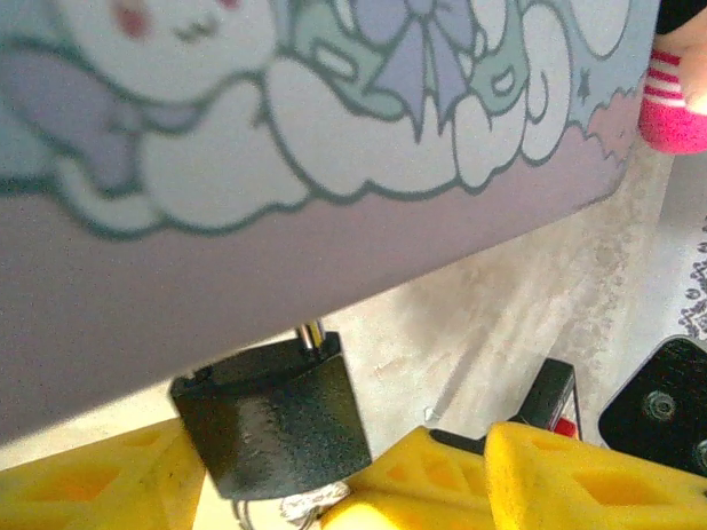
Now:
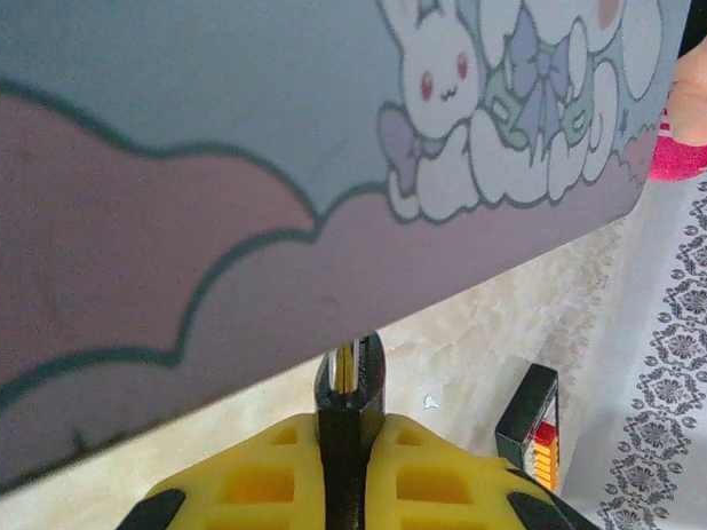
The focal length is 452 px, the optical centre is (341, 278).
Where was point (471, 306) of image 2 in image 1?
[470, 310]
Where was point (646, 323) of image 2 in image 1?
[674, 301]
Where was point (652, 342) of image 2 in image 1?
[681, 321]
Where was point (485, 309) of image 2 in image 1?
[486, 311]
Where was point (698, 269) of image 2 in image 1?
out of view
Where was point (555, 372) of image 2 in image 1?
[571, 365]
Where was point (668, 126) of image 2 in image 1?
[682, 95]
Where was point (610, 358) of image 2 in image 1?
[636, 340]
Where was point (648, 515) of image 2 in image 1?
hidden
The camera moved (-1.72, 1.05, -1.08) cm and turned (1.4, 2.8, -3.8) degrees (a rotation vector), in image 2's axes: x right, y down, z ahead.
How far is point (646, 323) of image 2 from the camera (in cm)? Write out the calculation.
In image 1: (674, 301)
Lens distortion: small
With the camera's turn undone = (674, 301) rotated by (-1.4, -2.8, 3.8) degrees = (639, 332)
Disparity in y = 332 - 323 = 9 px, too small to triangulate
Estimated depth: about 59.8 cm
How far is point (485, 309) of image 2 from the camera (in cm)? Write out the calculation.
In image 1: (486, 311)
Lens distortion: small
With the camera's turn undone = (486, 311) rotated by (-1.4, -2.8, 3.8) degrees = (459, 330)
Disparity in x = 459 - 485 = -26 px
Pixels from centre = 459 - 341 = 118 px
Depth = (focal length * move right - pixels from centre * move ahead) / disparity = (452 * (-1.72) - 118 * (-1.08)) / (-26) = (-777.44 - (-127.44)) / (-26) = -650 / (-26) = 25.0 cm
